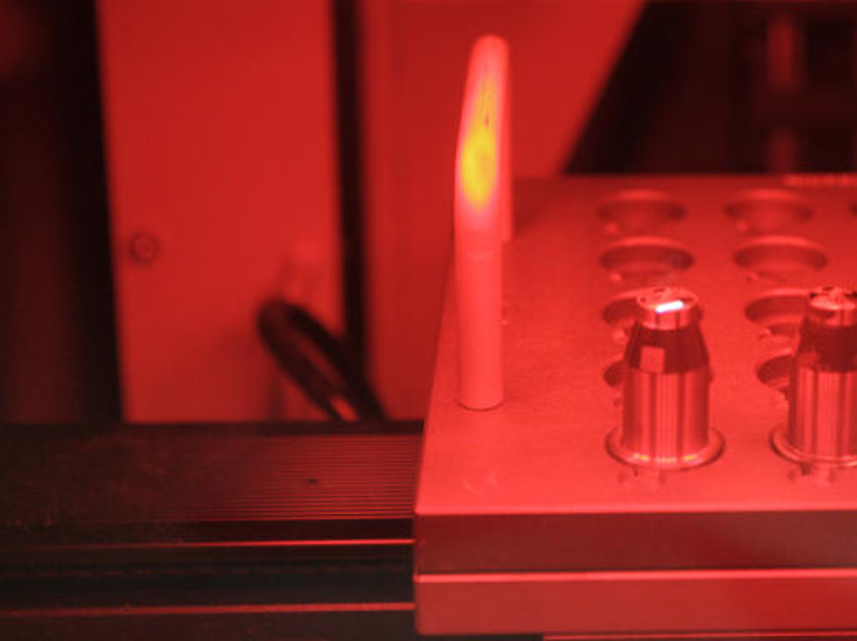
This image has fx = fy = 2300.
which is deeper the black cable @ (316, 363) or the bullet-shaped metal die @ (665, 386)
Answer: It would be the black cable.
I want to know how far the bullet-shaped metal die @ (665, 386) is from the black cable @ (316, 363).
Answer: Roughly 35.8 cm.
